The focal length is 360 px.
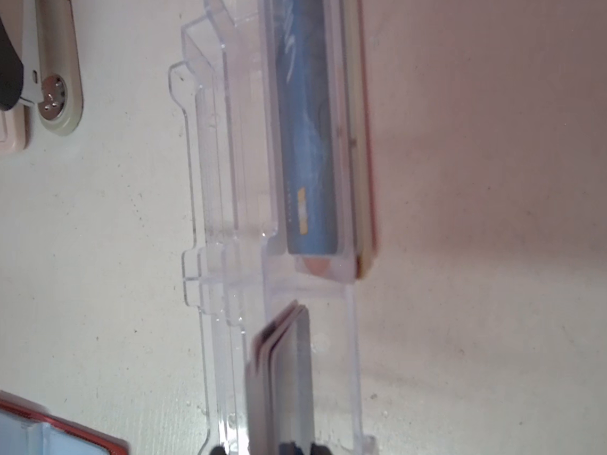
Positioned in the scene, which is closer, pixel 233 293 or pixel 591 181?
pixel 591 181

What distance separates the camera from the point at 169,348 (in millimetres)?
214

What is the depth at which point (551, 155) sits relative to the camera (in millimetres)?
158

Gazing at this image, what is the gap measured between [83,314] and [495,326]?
0.253m

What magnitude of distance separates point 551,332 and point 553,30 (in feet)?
0.369

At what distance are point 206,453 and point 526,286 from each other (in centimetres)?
19.0

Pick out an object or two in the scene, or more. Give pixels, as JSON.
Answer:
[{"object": "clear acrylic stand", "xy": [220, 165]}, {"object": "blue card", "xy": [306, 111]}]

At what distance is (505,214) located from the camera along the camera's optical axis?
16.1cm

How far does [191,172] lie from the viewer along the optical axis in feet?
0.700

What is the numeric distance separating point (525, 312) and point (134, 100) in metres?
0.240

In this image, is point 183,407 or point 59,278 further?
point 59,278

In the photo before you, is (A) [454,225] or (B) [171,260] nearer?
(A) [454,225]

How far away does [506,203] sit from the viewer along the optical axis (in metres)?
0.162

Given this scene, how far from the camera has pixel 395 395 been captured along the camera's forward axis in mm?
171

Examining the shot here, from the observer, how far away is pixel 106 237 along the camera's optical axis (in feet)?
0.764

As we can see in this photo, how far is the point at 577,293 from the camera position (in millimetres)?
153

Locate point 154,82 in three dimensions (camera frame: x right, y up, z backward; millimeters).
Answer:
(-94, 83, -224)

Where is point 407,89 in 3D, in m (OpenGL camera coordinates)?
(0.046, 0.058, -0.176)
